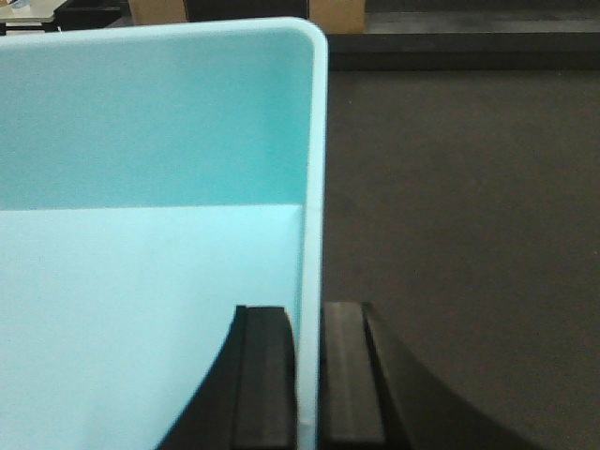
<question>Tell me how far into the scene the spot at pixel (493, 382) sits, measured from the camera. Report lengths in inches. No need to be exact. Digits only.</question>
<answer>19</answer>
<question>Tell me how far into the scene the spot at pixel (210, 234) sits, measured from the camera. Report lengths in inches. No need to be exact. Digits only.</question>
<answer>10</answer>
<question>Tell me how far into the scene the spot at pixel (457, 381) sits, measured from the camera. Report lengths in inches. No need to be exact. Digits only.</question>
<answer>19</answer>
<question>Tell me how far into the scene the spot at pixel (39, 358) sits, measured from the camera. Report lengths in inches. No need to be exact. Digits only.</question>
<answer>9</answer>
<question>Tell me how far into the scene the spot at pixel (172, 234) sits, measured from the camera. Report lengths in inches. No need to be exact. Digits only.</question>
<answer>10</answer>
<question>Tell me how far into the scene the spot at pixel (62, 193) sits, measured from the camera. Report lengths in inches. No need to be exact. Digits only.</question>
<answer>10</answer>
